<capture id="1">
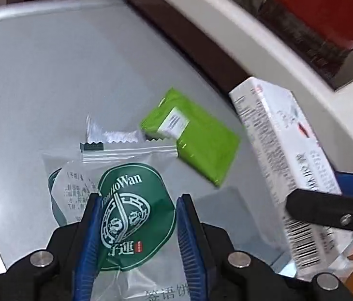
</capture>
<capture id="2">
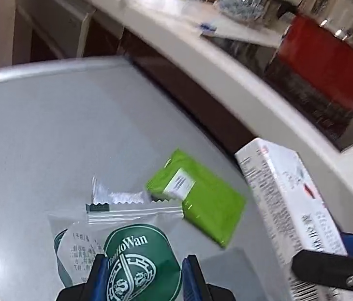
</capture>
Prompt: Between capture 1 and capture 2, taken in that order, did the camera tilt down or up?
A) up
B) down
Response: A) up

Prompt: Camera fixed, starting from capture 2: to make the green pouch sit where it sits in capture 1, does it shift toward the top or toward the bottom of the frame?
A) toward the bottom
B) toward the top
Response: B) toward the top

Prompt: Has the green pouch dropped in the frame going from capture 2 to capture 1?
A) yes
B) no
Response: B) no

